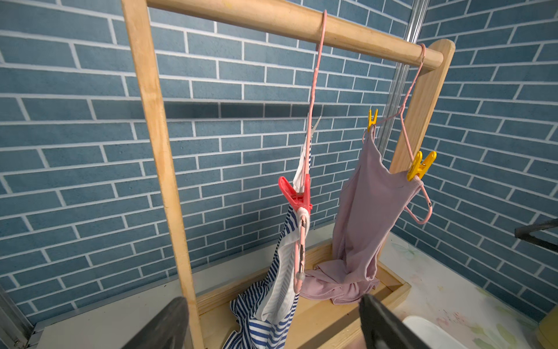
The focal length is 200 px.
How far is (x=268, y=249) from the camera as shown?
2.285 ft

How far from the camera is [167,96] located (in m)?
0.42

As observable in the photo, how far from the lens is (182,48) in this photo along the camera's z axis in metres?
0.40

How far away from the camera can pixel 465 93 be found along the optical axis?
0.62 metres

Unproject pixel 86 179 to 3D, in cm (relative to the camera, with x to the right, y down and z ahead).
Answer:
(-38.8, -1.6, 40.6)

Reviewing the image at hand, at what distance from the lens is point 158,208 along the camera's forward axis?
50.0 cm

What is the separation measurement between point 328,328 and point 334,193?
0.50 meters

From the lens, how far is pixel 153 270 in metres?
0.56

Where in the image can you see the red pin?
[294,194]

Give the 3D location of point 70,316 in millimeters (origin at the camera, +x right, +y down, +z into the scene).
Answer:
(-488, 290, 467)

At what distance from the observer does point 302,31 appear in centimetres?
22.0

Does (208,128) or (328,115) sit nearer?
(208,128)

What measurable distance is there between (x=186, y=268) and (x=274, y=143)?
0.43 m

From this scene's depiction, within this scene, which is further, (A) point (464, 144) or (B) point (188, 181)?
(A) point (464, 144)

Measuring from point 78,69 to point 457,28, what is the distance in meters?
0.99

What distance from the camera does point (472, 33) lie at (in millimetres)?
583

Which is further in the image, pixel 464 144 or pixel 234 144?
pixel 464 144

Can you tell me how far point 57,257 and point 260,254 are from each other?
1.655ft
